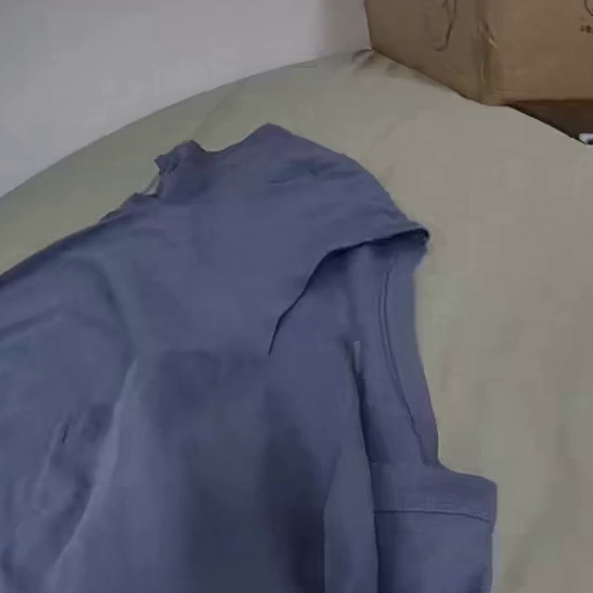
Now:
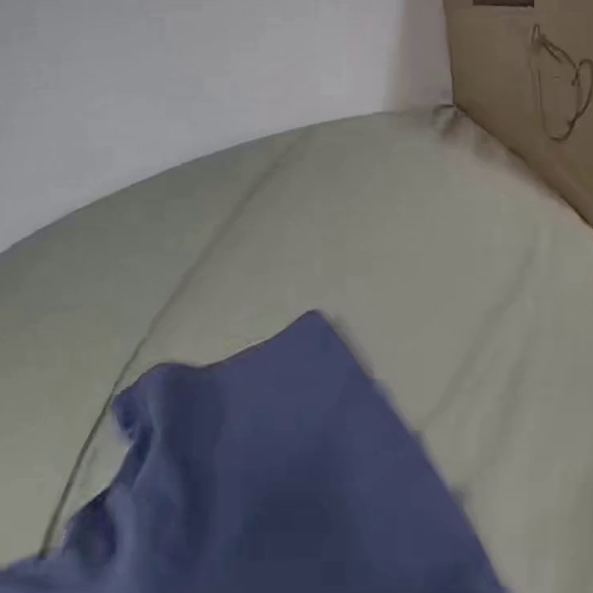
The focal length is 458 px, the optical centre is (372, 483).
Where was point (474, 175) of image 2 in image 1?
[381, 83]
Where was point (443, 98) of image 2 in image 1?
[363, 44]
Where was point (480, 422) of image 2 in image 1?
[378, 167]
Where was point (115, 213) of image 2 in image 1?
[95, 152]
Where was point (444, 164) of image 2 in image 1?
[360, 80]
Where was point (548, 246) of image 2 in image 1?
[429, 106]
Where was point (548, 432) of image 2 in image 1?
[421, 165]
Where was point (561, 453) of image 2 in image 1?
[429, 171]
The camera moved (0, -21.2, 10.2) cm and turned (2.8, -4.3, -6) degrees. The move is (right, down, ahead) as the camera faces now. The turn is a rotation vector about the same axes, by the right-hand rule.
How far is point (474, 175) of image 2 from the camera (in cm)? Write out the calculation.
Match in image 1: (381, 83)
Lens distortion: too large to triangulate
Depth by eye ≈ 41.3 cm
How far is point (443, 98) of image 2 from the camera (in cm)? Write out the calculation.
Match in image 1: (363, 44)
Lens distortion: too large to triangulate
Depth by eye ≈ 63.2 cm
